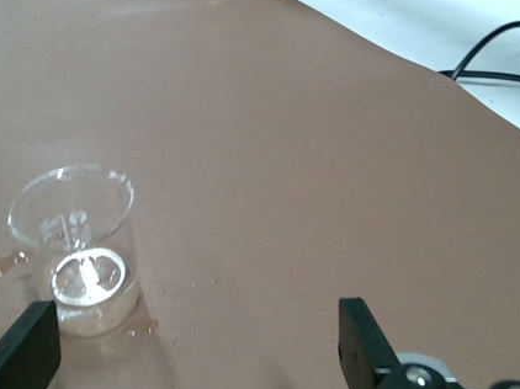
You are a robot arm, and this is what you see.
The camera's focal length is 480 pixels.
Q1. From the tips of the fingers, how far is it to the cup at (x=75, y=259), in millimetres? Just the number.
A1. 97

